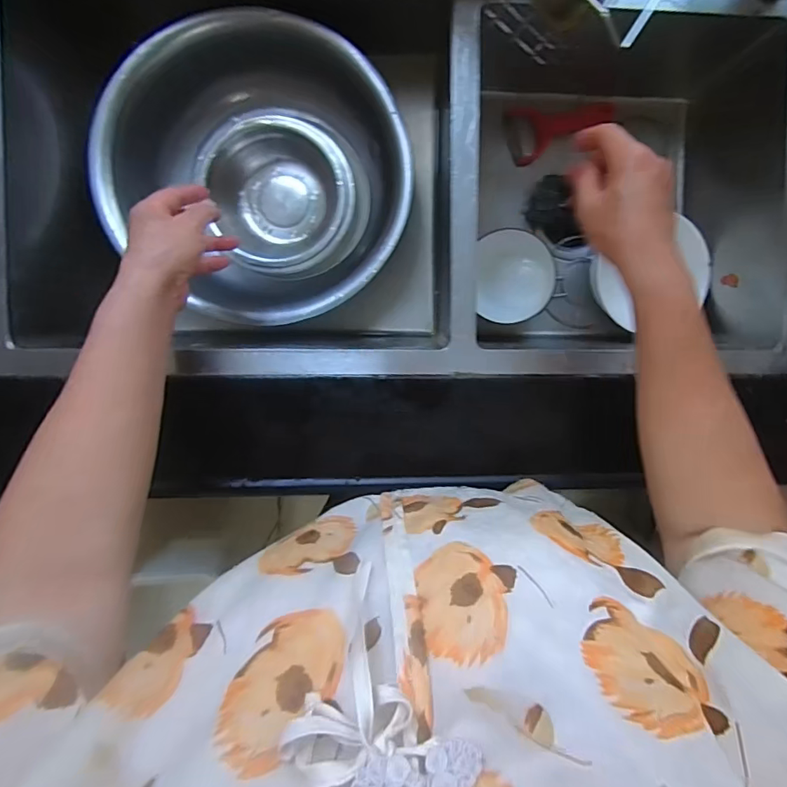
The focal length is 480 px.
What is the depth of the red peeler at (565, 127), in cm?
62.5
